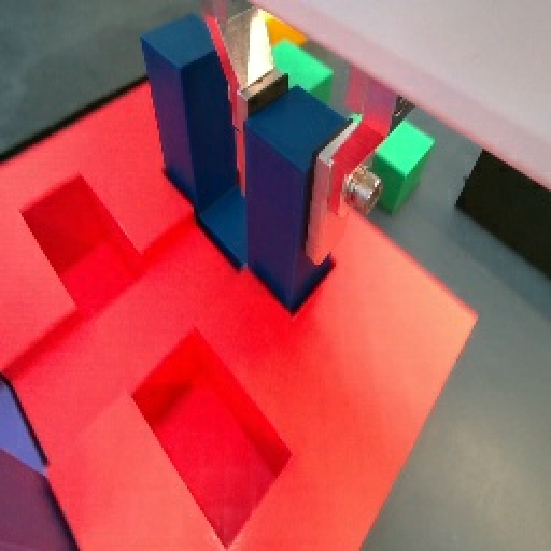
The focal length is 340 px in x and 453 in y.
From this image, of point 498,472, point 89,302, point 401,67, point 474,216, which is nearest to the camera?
point 401,67

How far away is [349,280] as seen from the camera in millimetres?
166

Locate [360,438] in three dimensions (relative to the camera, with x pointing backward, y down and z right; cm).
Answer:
(-13.2, 4.7, 3.6)

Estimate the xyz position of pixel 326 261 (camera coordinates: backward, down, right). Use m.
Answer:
(-0.171, -0.006, 0.029)

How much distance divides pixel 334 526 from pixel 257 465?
6.1 cm

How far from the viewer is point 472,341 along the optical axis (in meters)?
0.216

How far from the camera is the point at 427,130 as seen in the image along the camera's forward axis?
0.319 meters

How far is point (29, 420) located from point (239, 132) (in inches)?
5.04

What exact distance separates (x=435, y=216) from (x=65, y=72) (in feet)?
1.054

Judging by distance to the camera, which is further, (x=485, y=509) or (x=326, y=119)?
(x=485, y=509)

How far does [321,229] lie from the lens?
0.128 meters

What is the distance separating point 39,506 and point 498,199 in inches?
11.60

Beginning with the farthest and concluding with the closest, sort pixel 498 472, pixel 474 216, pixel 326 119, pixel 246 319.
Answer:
1. pixel 474 216
2. pixel 498 472
3. pixel 246 319
4. pixel 326 119

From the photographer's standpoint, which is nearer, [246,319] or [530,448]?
[246,319]

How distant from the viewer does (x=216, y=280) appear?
17.4cm

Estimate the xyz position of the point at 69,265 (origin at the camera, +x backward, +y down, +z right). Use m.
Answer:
(-0.214, -0.006, -0.127)

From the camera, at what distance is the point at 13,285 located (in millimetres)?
156

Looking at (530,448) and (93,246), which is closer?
(530,448)

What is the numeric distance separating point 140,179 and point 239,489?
0.136 metres

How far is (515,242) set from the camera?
0.249 m

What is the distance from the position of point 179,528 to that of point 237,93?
120 millimetres

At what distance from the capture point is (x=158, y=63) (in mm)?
156

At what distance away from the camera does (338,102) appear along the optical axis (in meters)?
0.333
